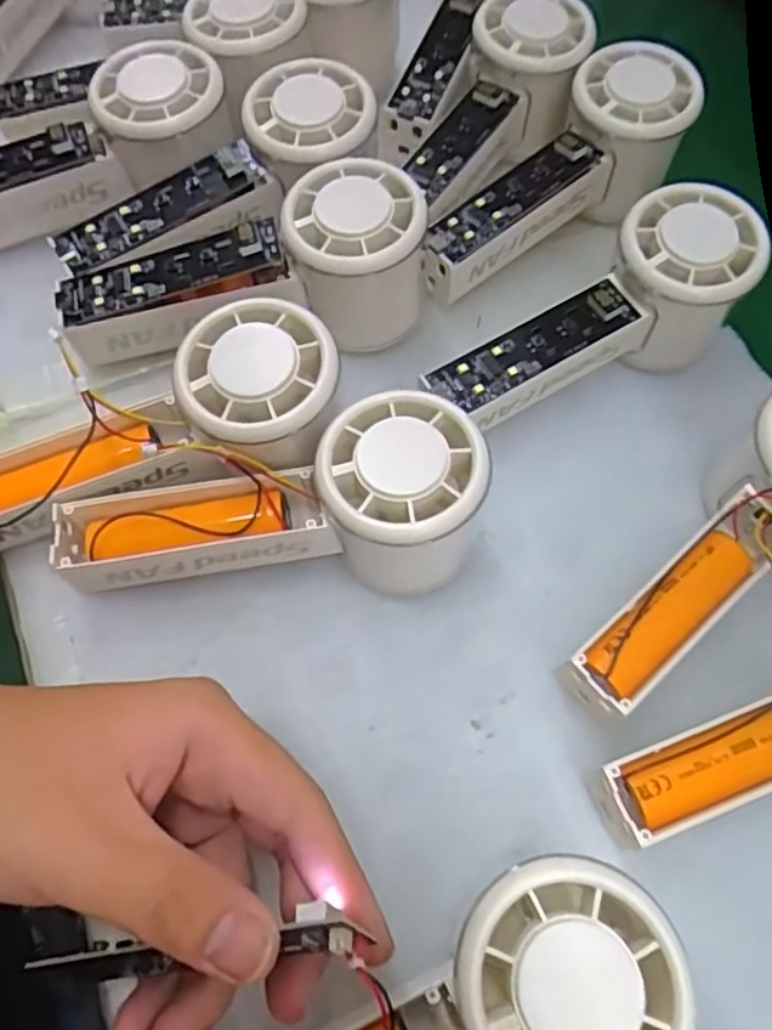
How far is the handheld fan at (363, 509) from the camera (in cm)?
26.8
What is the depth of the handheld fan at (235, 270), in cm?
30.2
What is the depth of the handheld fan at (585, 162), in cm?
33.4
